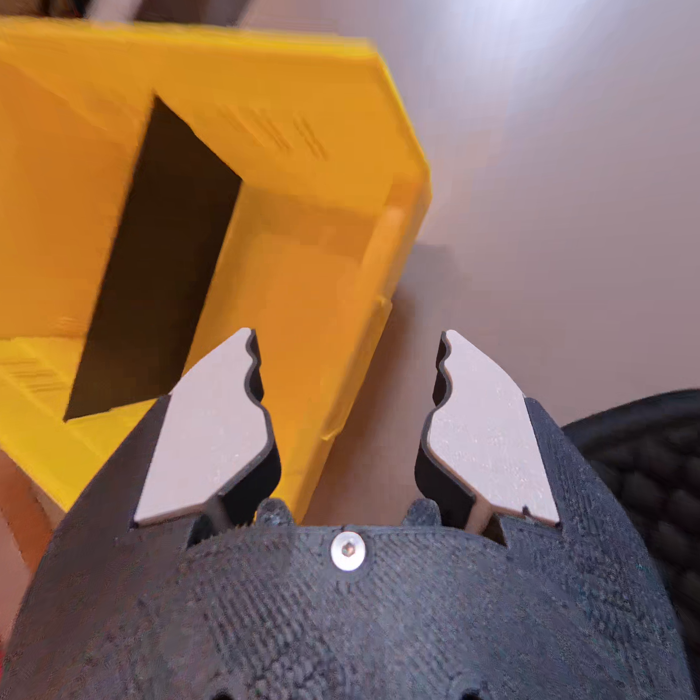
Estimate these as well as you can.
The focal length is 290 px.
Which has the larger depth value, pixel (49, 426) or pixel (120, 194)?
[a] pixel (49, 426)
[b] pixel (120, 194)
[b] pixel (120, 194)
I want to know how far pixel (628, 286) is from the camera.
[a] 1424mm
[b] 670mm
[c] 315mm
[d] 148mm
[d] 148mm
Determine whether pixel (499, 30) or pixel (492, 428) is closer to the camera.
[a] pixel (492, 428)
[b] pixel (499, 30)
[a] pixel (492, 428)
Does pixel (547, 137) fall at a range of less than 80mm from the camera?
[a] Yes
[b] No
[b] No
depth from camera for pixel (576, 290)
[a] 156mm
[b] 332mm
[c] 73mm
[a] 156mm
